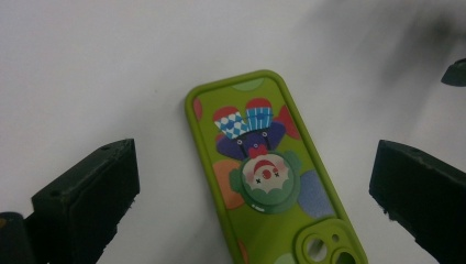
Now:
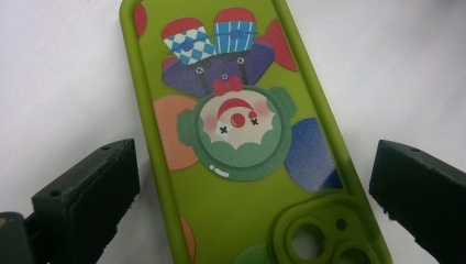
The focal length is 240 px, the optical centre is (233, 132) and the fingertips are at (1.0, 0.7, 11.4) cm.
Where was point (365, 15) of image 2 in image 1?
[339, 95]
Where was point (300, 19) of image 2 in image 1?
[298, 100]
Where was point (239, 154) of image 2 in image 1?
[269, 196]
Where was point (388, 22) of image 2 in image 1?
[354, 99]
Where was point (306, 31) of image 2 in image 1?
[303, 111]
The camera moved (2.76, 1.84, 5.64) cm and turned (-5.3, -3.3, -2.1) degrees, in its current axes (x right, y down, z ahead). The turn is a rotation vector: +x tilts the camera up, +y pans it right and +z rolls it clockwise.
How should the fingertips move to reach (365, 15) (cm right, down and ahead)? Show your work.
Match in image 1: (339, 95)
Lens distortion: small
Corrected for the turn = (339, 95) rotated by (5.3, 3.3, 2.1) degrees = (360, 75)
Shift in y = 75 - 15 = 60 px
Pixels from centre = 75 - 132 = -57 px
Depth = (focal length × move down - pixels from centre × move ahead) / shift = (240 × 1.84 - (-57) × 5.64) / 60 = (441.6 - (-321.48)) / 60 = 763.08 / 60 = 12.7 cm
Right of the camera = (x - centre x) × depth / focal length = (365 - 233) × 12.7 / 240 = 7.0 cm
Down from the camera = (y - centre y) × depth / focal length = (15 - 132) × 12.7 / 240 = -6.2 cm
From the fingertips = (right, down, depth) - fingertips = (7.0, -6.2, 12.7) - (1.0, 0.7, 11.4) = (6.0, -6.9, 1.3) cm
Between the fingers? no
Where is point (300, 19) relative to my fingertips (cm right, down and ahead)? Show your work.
Match in image 1: (298, 100)
Lens distortion: small
Corrected for the turn = (298, 100) rotated by (5.3, 3.3, 2.1) degrees = (316, 79)
Shift in y = 79 - 19 = 60 px
Pixels from centre = 79 - 132 = -53 px
Depth = (focal length × move down - pixels from centre × move ahead) / shift = (240 × 1.84 - (-53) × 5.64) / 60 = (441.6 - (-298.92)) / 60 = 740.52 / 60 = 12.3 cm
Right of the camera = (x - centre x) × depth / focal length = (300 - 233) × 12.3 / 240 = 3.4 cm
Down from the camera = (y - centre y) × depth / focal length = (19 - 132) × 12.3 / 240 = -5.8 cm
From the fingertips = (right, down, depth) - fingertips = (3.4, -5.8, 12.3) - (1.0, 0.7, 11.4) = (2.4, -6.5, 0.9) cm
Between the fingers? no
